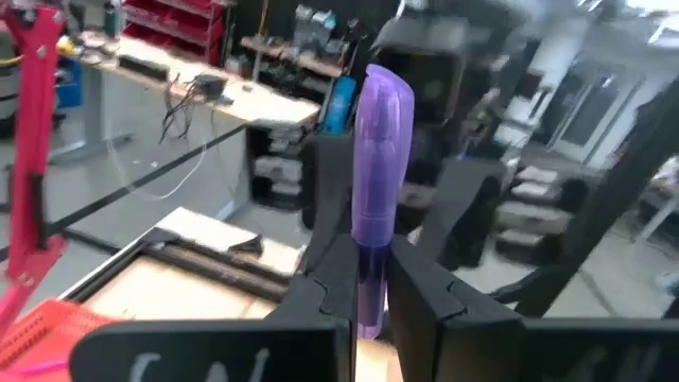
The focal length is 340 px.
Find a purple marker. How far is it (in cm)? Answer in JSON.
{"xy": [387, 99], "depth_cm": 8.0}
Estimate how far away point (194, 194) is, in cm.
247.3
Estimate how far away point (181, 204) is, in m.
2.331
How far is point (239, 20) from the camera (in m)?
4.680
